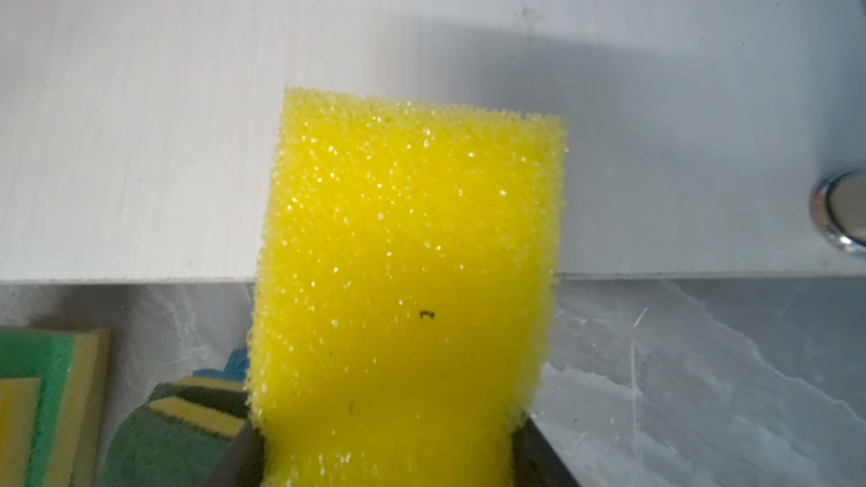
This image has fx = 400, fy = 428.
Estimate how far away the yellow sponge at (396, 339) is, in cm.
8.8
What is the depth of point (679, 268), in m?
0.149
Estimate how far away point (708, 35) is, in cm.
16.9
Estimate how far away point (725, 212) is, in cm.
15.1
